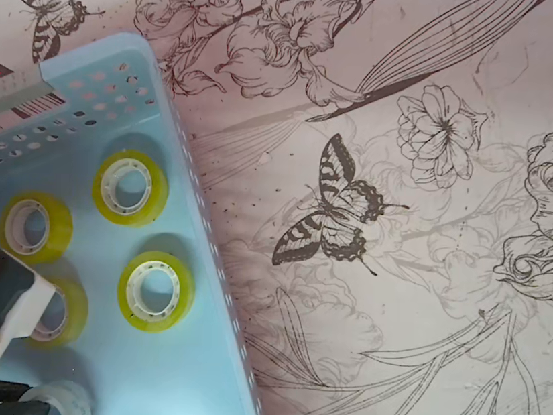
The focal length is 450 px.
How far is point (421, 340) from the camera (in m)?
0.280
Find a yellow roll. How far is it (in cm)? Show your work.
Position in the image: (129, 163)
Opposite edges: (103, 162), (157, 216)
Apparent size = √((157 − 103)² + (216 − 162)²) = 76 px
True size ≈ 5.2 cm
Distance from the camera = focal length × true size / apparent size = 450 × 5.2 / 76 = 30.8 cm
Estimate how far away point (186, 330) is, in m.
0.305
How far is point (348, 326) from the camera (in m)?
0.289
